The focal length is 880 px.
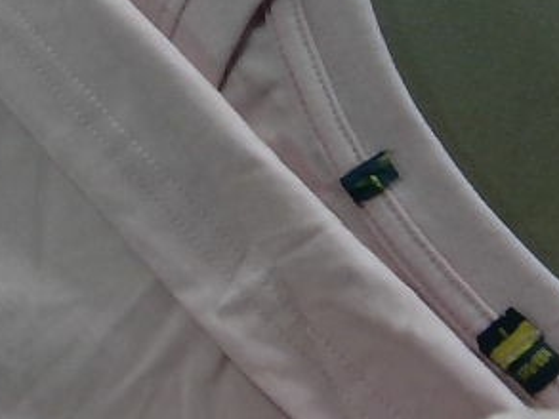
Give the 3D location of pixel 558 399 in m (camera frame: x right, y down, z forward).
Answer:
(0.062, 0.042, 0.212)

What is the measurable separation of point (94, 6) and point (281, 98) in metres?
0.051

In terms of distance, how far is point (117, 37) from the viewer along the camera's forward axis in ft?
0.696

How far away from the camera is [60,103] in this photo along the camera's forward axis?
8.64 inches

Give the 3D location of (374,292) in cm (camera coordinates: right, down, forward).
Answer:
(2.1, 1.9, 20.6)

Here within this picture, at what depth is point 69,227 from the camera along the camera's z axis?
0.228 m

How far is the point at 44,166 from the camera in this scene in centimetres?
22.7

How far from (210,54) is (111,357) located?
0.082 metres

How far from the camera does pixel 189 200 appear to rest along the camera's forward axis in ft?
0.708

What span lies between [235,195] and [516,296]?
0.068m

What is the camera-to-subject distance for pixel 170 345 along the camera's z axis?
8.88 inches

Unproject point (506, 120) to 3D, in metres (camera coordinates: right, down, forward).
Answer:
(0.052, -0.021, 0.212)

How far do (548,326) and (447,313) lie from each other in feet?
0.072

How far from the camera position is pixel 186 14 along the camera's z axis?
0.718 ft

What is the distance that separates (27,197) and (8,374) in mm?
47

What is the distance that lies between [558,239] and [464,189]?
0.076 feet

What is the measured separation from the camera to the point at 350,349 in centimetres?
21.2

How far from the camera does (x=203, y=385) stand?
0.226 metres
